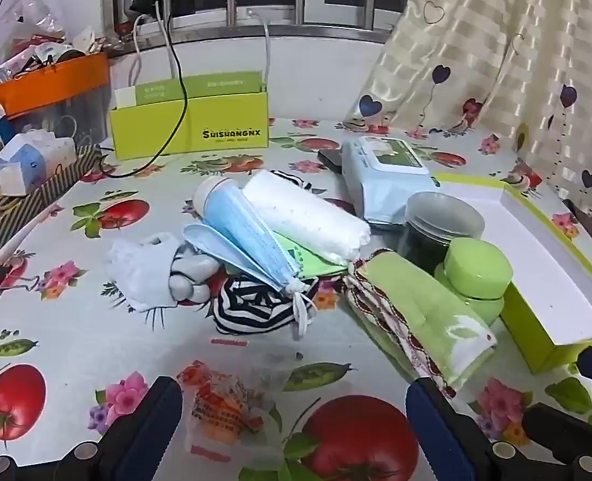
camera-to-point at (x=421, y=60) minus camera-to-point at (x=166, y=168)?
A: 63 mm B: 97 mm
B: 97 mm
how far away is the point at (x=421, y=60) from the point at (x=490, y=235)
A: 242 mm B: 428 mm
B: 428 mm
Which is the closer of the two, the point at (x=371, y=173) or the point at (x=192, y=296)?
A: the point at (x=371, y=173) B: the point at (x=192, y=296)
B: the point at (x=192, y=296)
